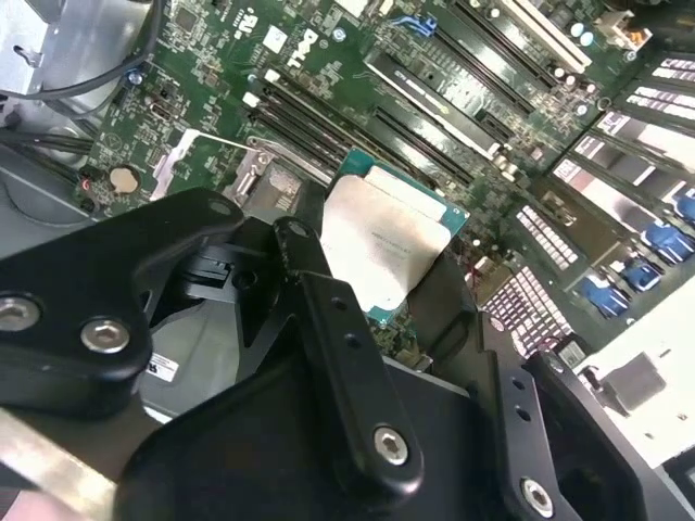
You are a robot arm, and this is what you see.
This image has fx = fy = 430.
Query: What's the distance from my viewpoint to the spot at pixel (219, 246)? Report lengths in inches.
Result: 3.9 in
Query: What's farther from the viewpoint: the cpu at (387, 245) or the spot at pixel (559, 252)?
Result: the spot at pixel (559, 252)
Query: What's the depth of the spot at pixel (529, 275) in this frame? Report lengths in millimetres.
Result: 308 mm
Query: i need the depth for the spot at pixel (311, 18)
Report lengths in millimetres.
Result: 274 mm
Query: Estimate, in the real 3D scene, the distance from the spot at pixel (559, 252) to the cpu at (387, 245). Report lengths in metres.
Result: 0.170 m
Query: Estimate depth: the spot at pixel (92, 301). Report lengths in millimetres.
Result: 65 mm
